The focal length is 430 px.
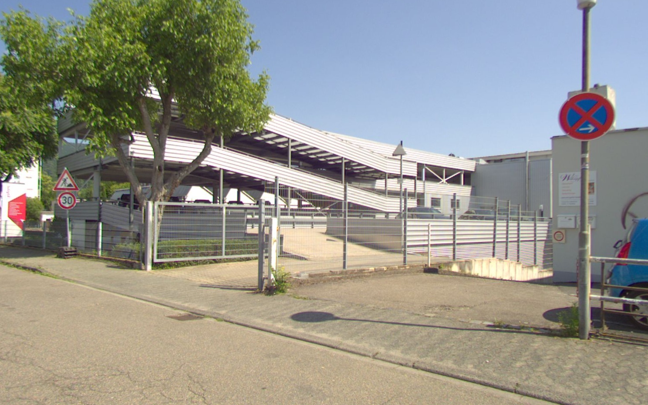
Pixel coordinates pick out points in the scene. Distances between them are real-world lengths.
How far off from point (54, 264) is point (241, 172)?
1327 cm

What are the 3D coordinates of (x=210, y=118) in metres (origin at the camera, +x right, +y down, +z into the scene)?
(-4.39, -3.20, 16.69)

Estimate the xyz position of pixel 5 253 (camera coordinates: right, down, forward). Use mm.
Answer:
(-12951, 1996, 16900)

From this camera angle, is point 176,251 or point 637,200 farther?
point 176,251

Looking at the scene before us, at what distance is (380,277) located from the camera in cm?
1083

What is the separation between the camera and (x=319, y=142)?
1165 inches

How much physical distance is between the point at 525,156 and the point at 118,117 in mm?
56054

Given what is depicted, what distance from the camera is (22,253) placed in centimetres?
1670

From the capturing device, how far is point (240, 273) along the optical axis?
11.6 meters

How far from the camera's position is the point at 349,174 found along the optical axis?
36948mm

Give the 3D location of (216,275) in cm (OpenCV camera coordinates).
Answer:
(-285, 187, 1139)

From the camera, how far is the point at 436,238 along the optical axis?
13.2 meters

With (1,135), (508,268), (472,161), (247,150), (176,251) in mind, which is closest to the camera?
(176,251)

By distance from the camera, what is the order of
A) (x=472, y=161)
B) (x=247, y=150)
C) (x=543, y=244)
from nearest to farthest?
1. (x=543, y=244)
2. (x=247, y=150)
3. (x=472, y=161)

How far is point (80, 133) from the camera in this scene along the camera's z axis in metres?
29.5

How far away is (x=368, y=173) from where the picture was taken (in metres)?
35.8

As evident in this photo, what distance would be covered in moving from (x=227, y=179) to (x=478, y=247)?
16976 mm

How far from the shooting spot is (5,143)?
96.2 ft

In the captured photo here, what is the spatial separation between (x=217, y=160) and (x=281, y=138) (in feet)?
16.5

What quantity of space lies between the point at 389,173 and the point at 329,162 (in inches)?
206

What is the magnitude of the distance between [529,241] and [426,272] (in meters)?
7.37

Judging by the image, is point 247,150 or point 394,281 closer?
point 394,281

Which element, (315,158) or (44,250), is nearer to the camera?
(44,250)
